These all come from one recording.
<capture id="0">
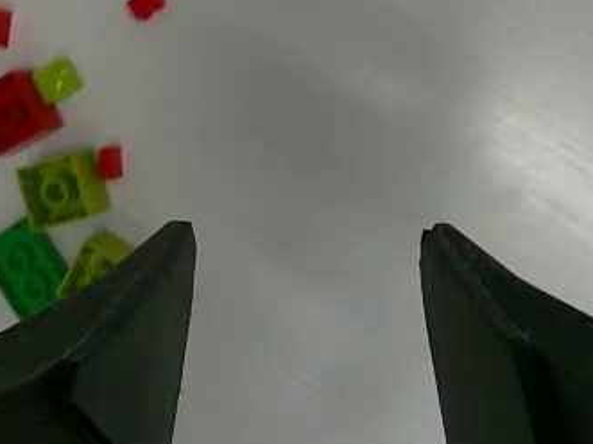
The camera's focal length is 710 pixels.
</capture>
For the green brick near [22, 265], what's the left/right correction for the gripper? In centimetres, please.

Left: 14.4 cm.

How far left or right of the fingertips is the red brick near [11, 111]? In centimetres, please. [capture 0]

Left: 14.0 cm.

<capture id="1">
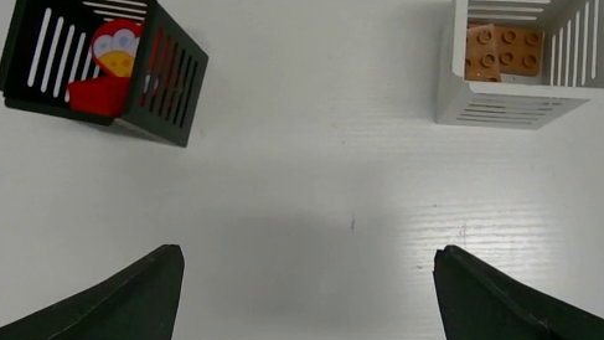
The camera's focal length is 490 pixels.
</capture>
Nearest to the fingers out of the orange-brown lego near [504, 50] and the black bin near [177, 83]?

The black bin.

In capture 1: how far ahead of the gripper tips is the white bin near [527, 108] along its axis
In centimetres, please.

13.9 cm.

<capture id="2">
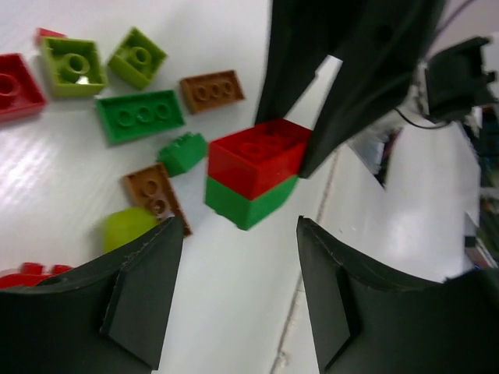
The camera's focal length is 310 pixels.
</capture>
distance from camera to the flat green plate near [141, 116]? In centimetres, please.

23.9 cm.

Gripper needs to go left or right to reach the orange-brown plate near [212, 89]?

Left.

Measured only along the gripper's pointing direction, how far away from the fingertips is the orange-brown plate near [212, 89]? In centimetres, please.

17.7 cm.

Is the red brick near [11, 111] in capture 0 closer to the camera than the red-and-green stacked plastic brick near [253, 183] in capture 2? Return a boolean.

False

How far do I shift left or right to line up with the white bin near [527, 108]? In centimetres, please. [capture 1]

Right: 12.9 cm.

